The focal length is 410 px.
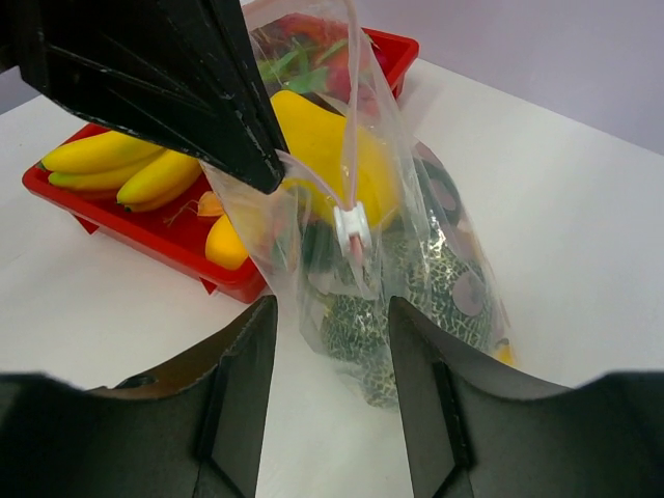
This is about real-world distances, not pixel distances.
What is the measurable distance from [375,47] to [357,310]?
439 millimetres

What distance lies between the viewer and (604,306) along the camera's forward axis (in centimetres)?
40.7

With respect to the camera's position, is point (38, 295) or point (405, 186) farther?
point (38, 295)

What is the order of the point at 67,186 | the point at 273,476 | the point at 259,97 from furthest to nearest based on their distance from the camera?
the point at 67,186
the point at 273,476
the point at 259,97

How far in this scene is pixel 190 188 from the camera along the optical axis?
1.617 feet

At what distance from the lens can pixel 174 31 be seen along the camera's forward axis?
0.369 feet

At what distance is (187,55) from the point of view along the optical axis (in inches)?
4.72

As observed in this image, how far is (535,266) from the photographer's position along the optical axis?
436 mm

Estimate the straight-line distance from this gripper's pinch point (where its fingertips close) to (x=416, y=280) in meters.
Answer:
0.090

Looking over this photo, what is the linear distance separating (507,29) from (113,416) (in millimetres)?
656

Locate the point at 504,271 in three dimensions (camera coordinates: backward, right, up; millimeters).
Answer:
(-434, 181, -19)

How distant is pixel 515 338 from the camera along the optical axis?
0.390 meters

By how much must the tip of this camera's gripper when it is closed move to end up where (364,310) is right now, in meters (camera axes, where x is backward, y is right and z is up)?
(-0.069, 0.017, -0.011)

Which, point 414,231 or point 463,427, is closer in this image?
point 463,427

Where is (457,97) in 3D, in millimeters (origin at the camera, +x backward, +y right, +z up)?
(-606, 181, 235)

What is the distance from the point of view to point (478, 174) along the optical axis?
516 mm

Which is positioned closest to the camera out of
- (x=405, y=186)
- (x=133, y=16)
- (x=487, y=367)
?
(x=487, y=367)

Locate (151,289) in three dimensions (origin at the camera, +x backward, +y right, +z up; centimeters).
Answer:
(-43.2, -19.7, -3.9)

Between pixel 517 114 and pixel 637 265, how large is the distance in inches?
10.46

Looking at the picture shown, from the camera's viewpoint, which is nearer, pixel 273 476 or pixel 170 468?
pixel 170 468

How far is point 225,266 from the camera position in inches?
15.21

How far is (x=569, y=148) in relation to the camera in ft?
1.762

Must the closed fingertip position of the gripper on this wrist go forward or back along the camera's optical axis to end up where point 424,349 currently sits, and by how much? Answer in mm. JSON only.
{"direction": "back", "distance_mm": 51}

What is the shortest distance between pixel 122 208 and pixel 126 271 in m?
0.073

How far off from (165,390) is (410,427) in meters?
0.070

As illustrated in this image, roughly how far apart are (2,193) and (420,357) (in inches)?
24.78

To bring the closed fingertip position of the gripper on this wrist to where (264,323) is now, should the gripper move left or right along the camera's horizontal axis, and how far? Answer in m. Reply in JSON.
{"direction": "left", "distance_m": 0.020}
